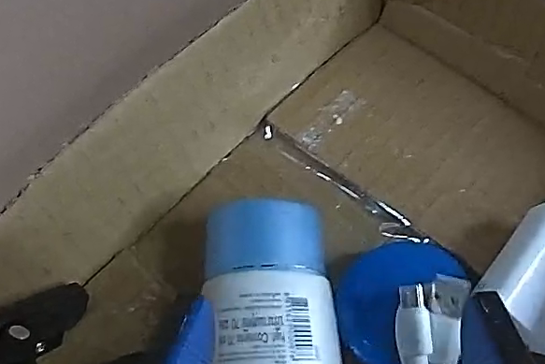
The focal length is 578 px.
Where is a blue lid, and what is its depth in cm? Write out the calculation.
Position in the image: (390, 311)
Edges: (351, 351), (427, 241)
Apparent span = √((427 − 351)² + (351 − 241)²) = 134 px
Actual span ≈ 4.9 cm
Distance = focal length × actual span ÷ apparent span = 578 × 4.9 ÷ 134 = 21.1 cm
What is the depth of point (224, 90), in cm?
22.8
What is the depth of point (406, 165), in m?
0.239
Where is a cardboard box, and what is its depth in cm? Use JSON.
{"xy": [166, 104], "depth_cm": 20.7}
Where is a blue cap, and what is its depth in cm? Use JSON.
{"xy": [265, 236], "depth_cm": 19.7}
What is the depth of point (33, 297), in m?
0.185
